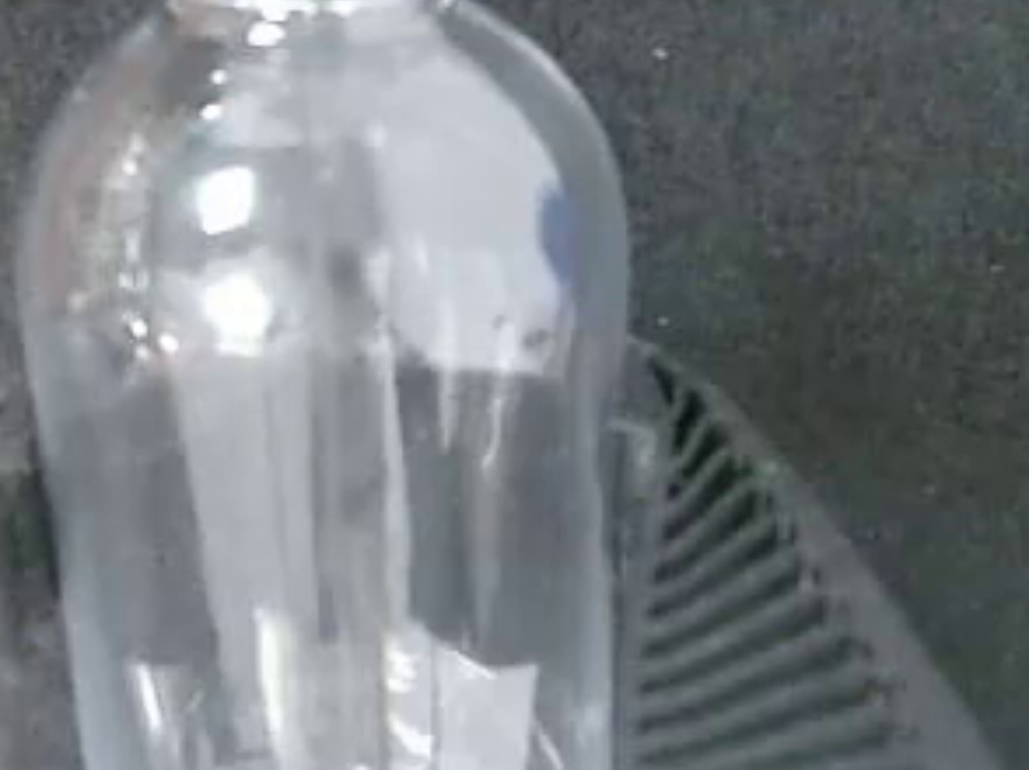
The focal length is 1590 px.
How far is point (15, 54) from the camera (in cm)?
16.9
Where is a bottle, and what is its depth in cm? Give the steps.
Pixel: (327, 250)
Opposite edges: (36, 411), (607, 411)
Apparent span = 607 − 36 = 571 px
Real span ≈ 4.2 cm
Depth = focal length × real span ÷ apparent span = 1590 × 4.2 ÷ 571 = 11.7 cm
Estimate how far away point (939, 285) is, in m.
0.168
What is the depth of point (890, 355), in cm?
16.7
